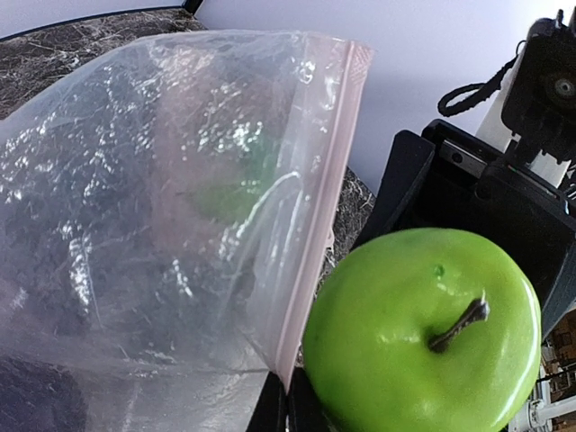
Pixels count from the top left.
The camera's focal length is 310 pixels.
Estimate depth: pixel (490, 54). (Unit: inches) No need to be exact. Format: JSON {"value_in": 19}
Estimate depth: pixel (482, 23). (Unit: inches) No need to be exact. Format: JSON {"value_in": 18}
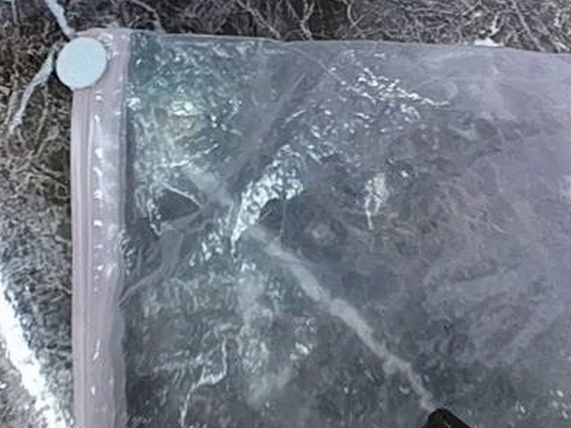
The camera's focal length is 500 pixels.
Estimate depth: pixel (251, 312). (Unit: inches) No need to be exact. Format: JSON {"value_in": 6}
Estimate depth: pixel (490, 354). (Unit: inches) No need to be exact. Format: JSON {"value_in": 6}
